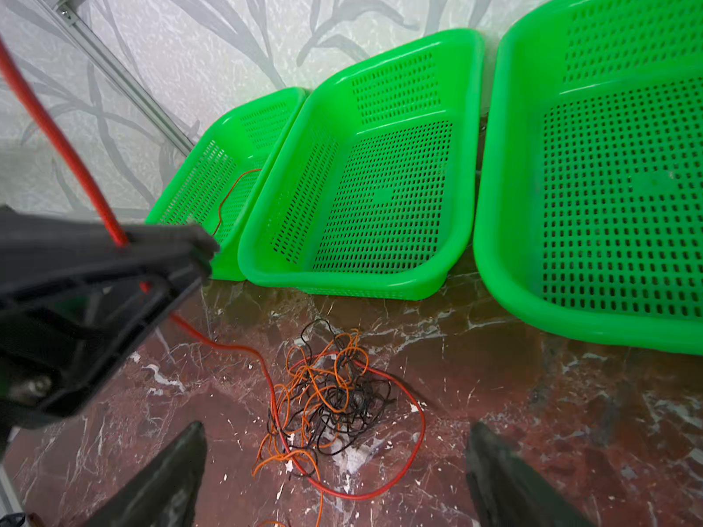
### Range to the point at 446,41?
The depth is 0.408m.

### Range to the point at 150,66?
The depth is 0.629m.

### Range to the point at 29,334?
The depth is 0.090m.

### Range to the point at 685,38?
The depth is 0.334m.

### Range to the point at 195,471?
The depth is 0.083m.

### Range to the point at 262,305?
The depth is 0.430m.

